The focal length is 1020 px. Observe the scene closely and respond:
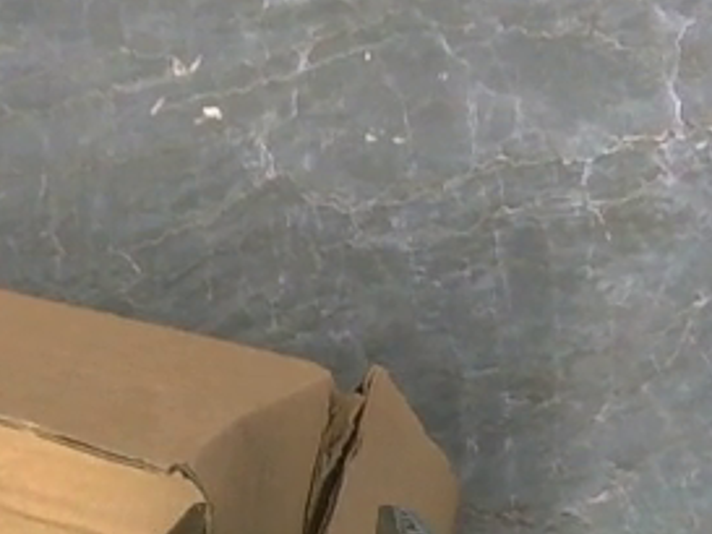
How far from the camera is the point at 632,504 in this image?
32.4cm

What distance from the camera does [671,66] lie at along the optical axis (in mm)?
368

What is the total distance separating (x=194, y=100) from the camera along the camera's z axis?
40.3cm

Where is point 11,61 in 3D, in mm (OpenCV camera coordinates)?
(-142, -84, 427)

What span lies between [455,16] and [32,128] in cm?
17.3

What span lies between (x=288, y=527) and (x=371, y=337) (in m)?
0.191

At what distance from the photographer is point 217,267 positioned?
37.9 centimetres

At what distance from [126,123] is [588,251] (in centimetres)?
18.4

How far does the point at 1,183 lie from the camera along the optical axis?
0.410m

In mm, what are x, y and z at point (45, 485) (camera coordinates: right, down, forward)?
(-50, 35, 159)

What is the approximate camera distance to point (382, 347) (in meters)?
0.357

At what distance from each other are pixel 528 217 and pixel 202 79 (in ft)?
0.456

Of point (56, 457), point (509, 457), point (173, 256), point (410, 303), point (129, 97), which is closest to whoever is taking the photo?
point (56, 457)

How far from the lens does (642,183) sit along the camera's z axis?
356 mm

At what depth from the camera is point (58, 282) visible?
0.392 m

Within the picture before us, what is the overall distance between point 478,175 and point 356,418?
0.196 meters

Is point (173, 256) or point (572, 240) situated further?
point (173, 256)

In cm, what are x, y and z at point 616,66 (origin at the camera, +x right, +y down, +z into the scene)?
(9.1, -7.0, 37.2)

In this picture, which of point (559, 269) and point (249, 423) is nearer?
point (249, 423)

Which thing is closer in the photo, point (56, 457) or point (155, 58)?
point (56, 457)

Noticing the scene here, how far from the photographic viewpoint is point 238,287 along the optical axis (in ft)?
1.231

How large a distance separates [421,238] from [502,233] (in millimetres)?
28

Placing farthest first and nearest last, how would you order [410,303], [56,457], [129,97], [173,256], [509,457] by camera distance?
[129,97]
[173,256]
[410,303]
[509,457]
[56,457]
